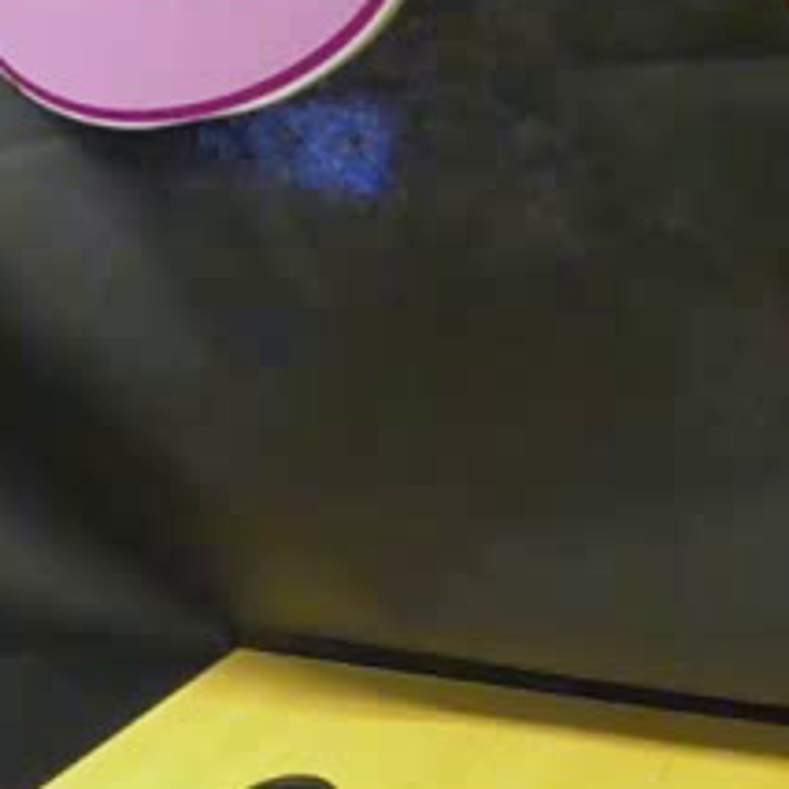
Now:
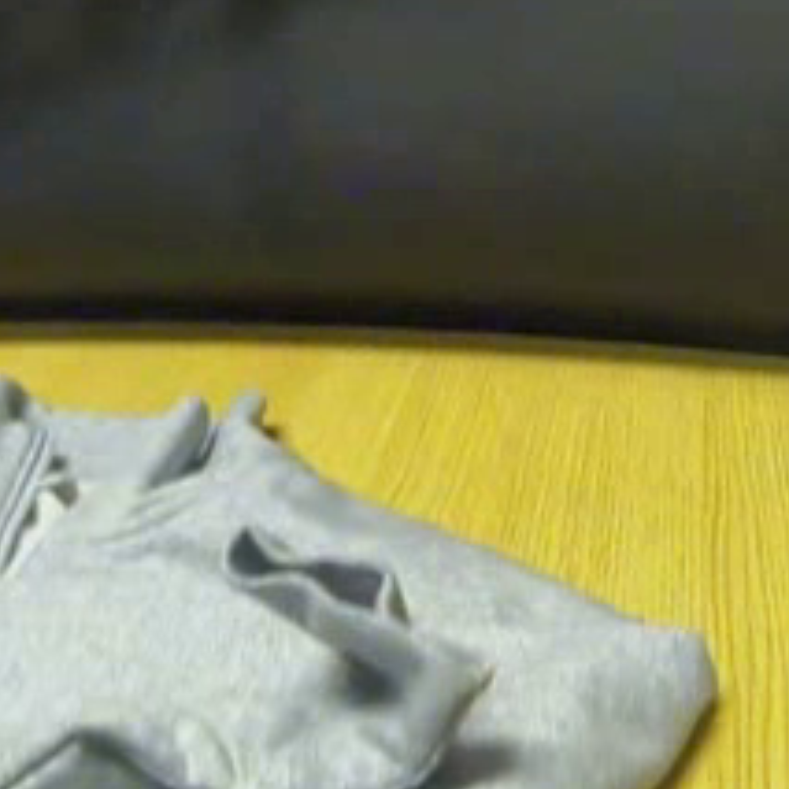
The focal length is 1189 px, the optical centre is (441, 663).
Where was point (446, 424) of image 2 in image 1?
out of view
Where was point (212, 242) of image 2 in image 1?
out of view
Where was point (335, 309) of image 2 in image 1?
out of view
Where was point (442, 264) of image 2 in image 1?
out of view
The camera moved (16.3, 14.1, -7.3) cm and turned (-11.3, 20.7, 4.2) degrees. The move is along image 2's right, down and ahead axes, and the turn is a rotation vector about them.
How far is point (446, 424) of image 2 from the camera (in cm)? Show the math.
Match in image 1: out of view, so can't triangulate
Estimated depth ≈ 53.7 cm
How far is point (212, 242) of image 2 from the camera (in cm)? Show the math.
Match in image 1: out of view, so can't triangulate
Estimated depth ≈ 58.0 cm
